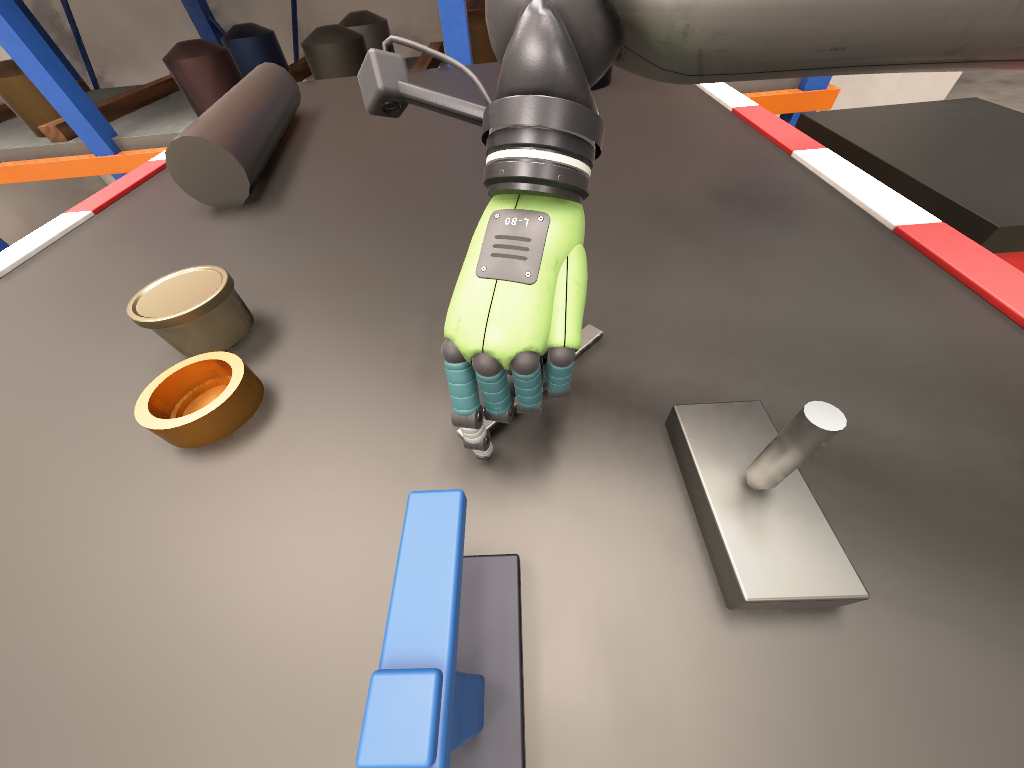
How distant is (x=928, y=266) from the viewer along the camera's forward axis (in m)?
0.36

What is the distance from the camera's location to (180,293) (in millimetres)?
341

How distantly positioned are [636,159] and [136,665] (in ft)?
2.50

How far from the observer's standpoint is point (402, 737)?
93 mm

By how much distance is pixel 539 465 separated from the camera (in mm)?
258

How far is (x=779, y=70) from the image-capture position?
16.0 centimetres

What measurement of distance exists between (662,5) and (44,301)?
69.9cm

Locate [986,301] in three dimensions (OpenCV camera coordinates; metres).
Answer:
(0.426, -0.074, 0.328)

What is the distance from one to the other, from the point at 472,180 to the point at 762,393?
51.4 centimetres

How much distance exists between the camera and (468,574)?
0.21m

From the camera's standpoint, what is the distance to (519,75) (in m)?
0.17

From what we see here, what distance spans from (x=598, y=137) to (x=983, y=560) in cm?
31.2

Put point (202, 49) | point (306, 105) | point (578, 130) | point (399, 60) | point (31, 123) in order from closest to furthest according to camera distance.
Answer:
point (578, 130)
point (399, 60)
point (306, 105)
point (202, 49)
point (31, 123)

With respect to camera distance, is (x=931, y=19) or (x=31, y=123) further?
(x=31, y=123)

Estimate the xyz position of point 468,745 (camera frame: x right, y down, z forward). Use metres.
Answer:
(-0.019, 0.160, 0.162)

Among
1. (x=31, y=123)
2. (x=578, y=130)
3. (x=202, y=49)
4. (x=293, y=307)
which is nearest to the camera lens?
(x=578, y=130)

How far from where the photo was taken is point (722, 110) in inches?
27.72

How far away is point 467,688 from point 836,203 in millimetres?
627

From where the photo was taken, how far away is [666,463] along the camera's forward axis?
9.93 inches

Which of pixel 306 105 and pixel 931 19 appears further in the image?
pixel 306 105

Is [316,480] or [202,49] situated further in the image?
[202,49]

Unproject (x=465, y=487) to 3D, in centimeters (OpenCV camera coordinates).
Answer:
(-3.2, 7.1, 25.2)

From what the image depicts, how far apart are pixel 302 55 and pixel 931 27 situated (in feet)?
11.16
